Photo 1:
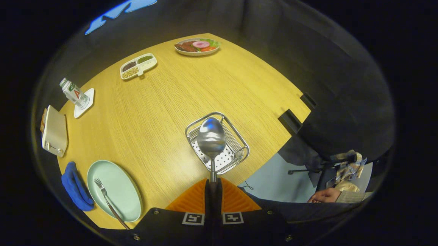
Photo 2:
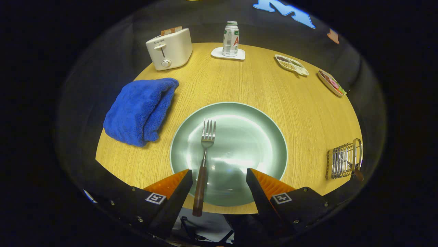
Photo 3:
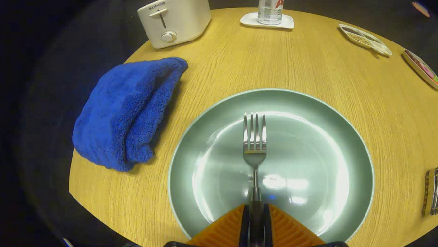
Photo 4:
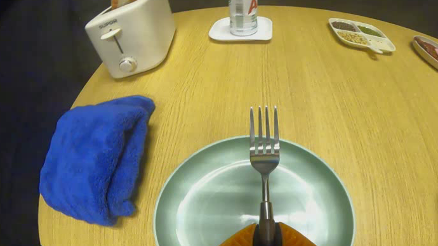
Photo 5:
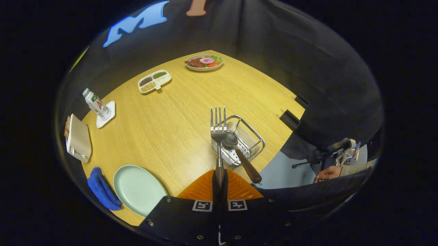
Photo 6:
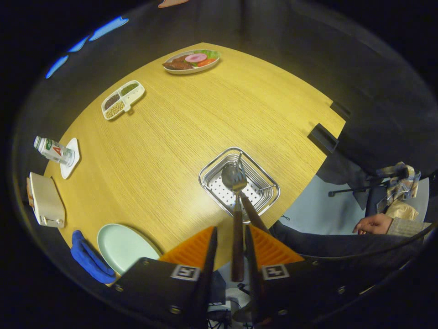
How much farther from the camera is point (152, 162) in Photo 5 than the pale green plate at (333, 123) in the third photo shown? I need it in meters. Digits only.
0.111
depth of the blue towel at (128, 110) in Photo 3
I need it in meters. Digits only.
0.150
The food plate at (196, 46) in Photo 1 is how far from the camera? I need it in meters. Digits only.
0.437
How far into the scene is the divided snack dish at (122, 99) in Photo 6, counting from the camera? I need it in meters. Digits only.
0.368
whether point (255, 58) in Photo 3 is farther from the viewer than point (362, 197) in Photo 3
yes
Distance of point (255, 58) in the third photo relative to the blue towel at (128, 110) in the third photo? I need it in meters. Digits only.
0.213
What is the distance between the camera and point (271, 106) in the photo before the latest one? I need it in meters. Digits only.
0.416
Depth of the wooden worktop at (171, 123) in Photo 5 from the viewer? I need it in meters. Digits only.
0.326
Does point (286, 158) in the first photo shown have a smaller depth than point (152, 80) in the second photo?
no
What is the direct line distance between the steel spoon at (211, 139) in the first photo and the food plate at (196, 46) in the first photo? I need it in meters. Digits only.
0.513
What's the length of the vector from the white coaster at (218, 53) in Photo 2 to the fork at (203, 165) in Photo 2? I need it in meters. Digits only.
0.457
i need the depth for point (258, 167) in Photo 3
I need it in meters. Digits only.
0.147
